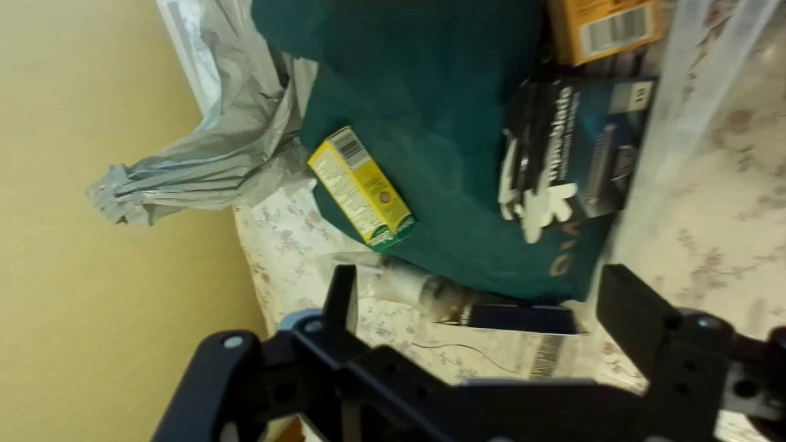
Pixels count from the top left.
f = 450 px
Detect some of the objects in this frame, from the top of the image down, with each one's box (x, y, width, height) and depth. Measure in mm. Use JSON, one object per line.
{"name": "orange box", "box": [547, 0, 116, 66], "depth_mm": 255}
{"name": "dark green bag", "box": [252, 0, 360, 303], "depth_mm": 272}
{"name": "gray plastic bag", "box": [87, 0, 227, 225], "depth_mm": 433}

